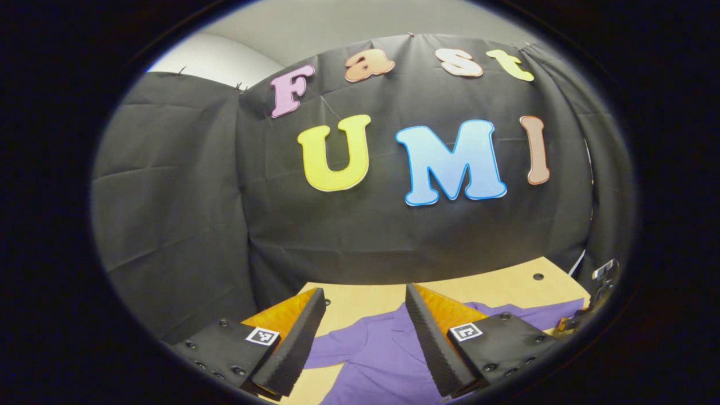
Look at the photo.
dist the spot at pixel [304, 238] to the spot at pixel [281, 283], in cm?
Approximately 48.0 cm.
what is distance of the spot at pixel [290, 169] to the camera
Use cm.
88.4 cm from the camera.
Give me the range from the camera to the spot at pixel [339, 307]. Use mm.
The spot at pixel [339, 307] sits about 611 mm away.
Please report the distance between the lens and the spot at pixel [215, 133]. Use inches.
The camera is 34.1 in from the spot at pixel [215, 133].
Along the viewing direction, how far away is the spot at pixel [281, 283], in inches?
The depth is 39.2 in.
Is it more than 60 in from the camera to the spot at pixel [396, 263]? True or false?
False.
